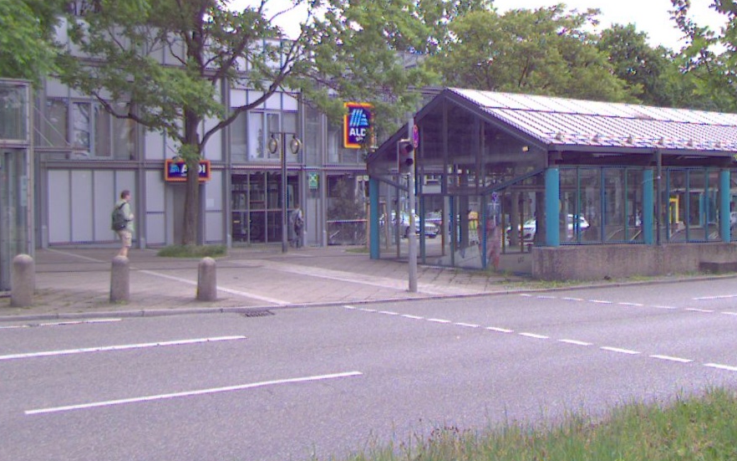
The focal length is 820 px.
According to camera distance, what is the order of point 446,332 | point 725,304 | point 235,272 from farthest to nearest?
point 235,272 → point 725,304 → point 446,332

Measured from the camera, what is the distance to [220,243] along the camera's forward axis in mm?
26307

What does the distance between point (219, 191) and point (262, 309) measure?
19386 mm

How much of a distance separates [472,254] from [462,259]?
0.32 meters

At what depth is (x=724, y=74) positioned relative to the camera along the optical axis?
461cm

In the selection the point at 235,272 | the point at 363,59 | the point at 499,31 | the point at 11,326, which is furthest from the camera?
the point at 499,31

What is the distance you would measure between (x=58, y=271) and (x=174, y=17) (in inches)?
387

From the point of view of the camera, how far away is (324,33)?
84.1 ft

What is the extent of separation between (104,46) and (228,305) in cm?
1367

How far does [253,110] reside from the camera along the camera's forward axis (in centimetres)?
3247

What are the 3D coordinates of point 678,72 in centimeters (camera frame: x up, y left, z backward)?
(89, -182, -473)

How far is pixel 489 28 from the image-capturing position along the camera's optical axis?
103 feet

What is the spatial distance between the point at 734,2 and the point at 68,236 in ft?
88.8

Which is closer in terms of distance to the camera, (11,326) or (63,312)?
(11,326)

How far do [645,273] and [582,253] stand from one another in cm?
168

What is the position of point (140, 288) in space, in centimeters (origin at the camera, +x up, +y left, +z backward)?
(-97, 403, -1477)

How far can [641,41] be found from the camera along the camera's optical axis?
64.5 m

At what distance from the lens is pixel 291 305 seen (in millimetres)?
13692

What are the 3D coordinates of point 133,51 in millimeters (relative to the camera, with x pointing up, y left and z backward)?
(5179, 7074, -24874)

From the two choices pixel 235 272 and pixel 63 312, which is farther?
pixel 235 272

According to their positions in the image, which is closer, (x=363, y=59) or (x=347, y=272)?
(x=347, y=272)

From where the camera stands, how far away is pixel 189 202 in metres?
25.9

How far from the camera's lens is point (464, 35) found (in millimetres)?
32704
